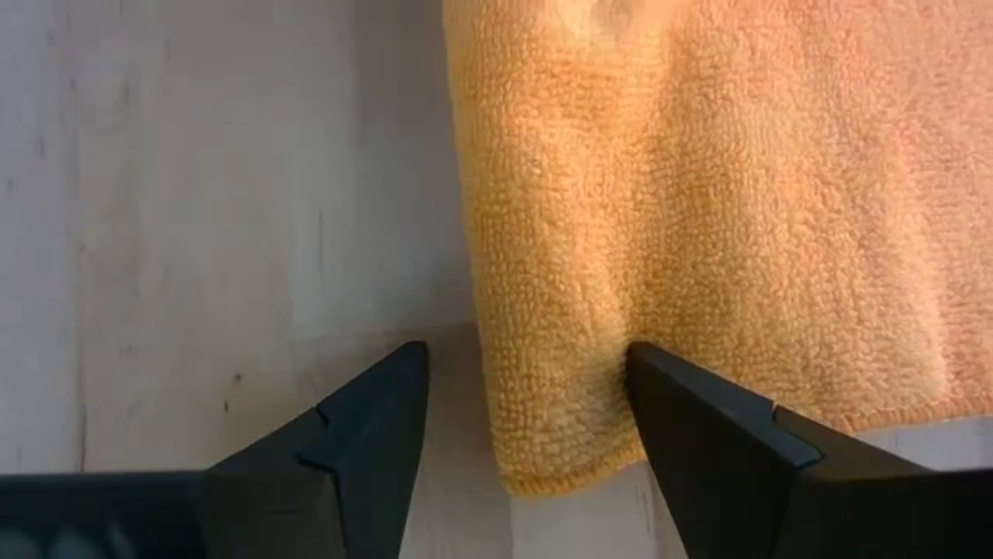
(1) The yellow towel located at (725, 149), relative to the gripper: left side or right side?
Solution: Right
(2) How far past the fingertips, in the pointing direction, is the yellow towel? (in millimeters)
Solution: 13 millimeters
